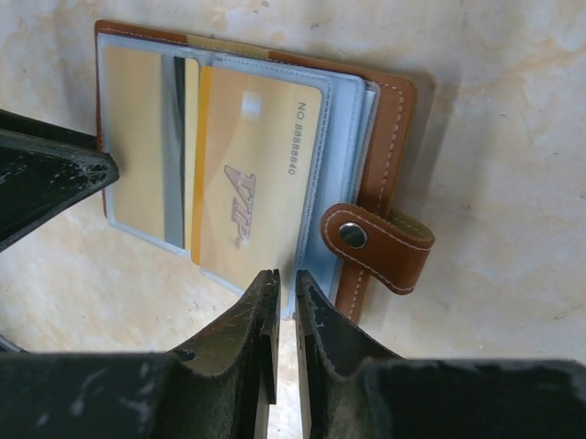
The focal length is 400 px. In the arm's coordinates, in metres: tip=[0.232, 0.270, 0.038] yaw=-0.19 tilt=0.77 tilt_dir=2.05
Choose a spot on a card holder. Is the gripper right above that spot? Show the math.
Card holder: at (354, 170)
Where the gripper would land: (316, 256)
Offset right in the image ≈ 0.022 m
Offset up in the image ≈ 0.042 m
Image right, in the arm's axes = (cos(yaw), sin(yaw)) = (cos(-0.19), sin(-0.19)) = (0.982, -0.189)
Image up, in the arm's axes = (-sin(yaw), cos(yaw)) = (0.189, 0.982)
Move = offset right · image right + offset up · image up = 0.022 · (0.982, -0.189) + 0.042 · (0.189, 0.982) = (0.030, 0.037) m
Target = tip + move = (0.232, 0.270) + (0.030, 0.037) = (0.262, 0.307) m
Length of the move = √(0.030² + 0.037²) = 0.048 m
Lined up (within 0.02 m)? 0.048 ≥ 0.02, so no
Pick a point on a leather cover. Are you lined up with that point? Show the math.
Leather cover: at (362, 266)
Where the gripper would land: (316, 256)
Offset right in the image ≈ 0.029 m
Offset up in the image ≈ 0.011 m, after correcting for the viewing angle (in raw pixels, the point is below the landing spot)
Image right, in the arm's axes = (cos(yaw), sin(yaw)) = (cos(-0.19), sin(-0.19)) = (0.982, -0.189)
Image up, in the arm's axes = (-sin(yaw), cos(yaw)) = (0.189, 0.982)
Move = offset right · image right + offset up · image up = 0.029 · (0.982, -0.189) + 0.011 · (0.189, 0.982) = (0.031, 0.005) m
Target = tip + move = (0.232, 0.270) + (0.031, 0.005) = (0.263, 0.275) m
Length of the move = √(0.031² + 0.005²) = 0.031 m
Lined up (within 0.02 m)? 0.031 ≥ 0.02, so no
